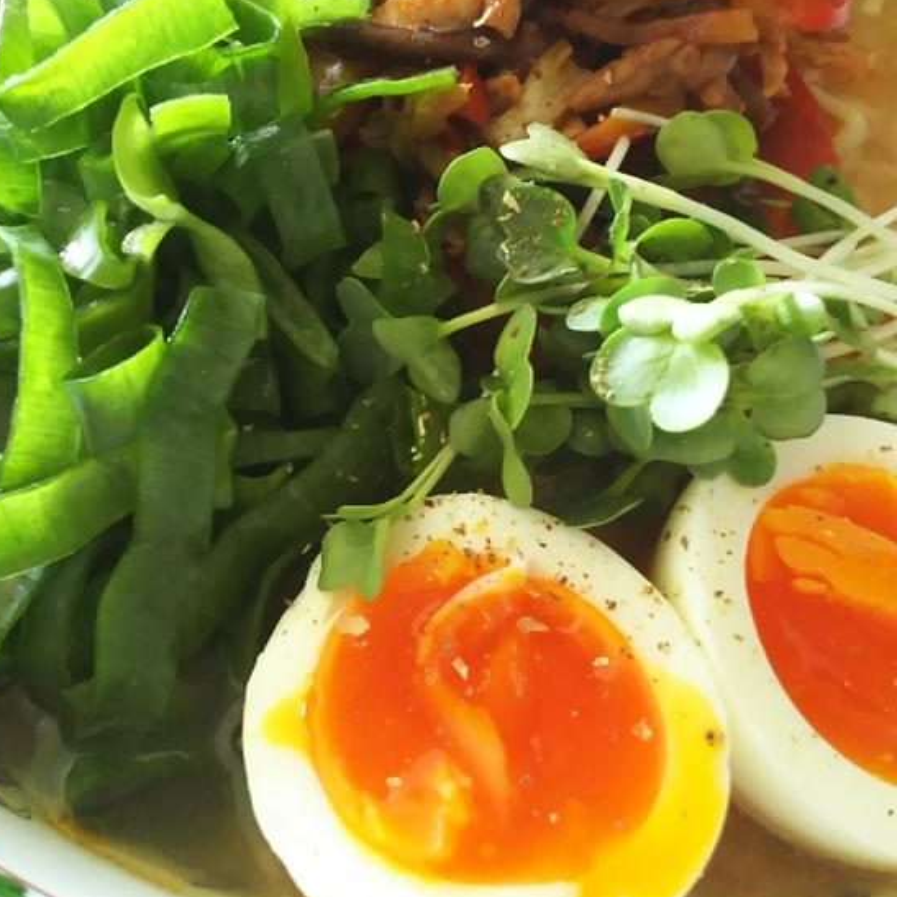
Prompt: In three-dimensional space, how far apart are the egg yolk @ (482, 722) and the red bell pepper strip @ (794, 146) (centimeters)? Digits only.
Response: 9.7

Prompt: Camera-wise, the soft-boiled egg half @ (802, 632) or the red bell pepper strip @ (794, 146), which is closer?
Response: soft-boiled egg half

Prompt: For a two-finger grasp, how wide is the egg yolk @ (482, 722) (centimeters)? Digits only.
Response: 3.4

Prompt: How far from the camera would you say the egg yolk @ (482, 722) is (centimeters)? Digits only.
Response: 19.7

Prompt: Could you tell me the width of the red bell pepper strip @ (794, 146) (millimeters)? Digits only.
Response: 11

